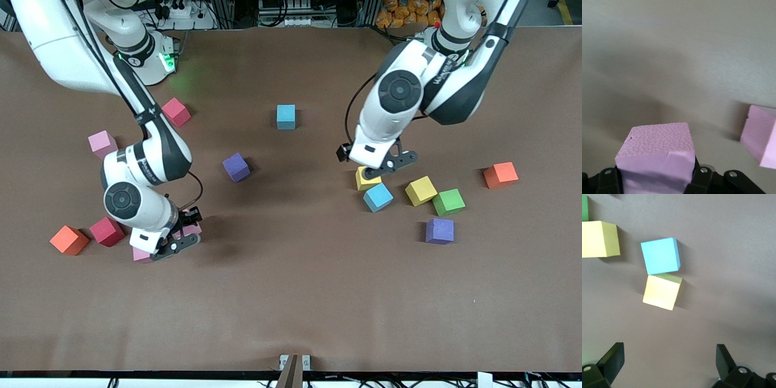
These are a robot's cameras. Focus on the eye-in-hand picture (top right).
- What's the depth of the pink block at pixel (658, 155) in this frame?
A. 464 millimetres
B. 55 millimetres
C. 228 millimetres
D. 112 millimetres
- D
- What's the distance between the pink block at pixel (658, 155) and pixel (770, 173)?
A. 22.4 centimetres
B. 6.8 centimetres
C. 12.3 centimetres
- A
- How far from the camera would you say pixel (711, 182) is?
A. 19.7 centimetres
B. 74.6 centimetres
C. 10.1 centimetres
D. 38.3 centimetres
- C
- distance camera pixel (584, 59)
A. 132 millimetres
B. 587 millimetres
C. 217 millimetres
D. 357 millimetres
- C
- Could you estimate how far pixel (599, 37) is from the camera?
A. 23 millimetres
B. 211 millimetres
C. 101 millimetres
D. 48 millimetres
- B
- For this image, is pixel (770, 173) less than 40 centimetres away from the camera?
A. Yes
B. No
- A
